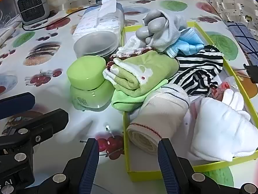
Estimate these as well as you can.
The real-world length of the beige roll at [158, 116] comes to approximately 3 inches.
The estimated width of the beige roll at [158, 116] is 2 inches.
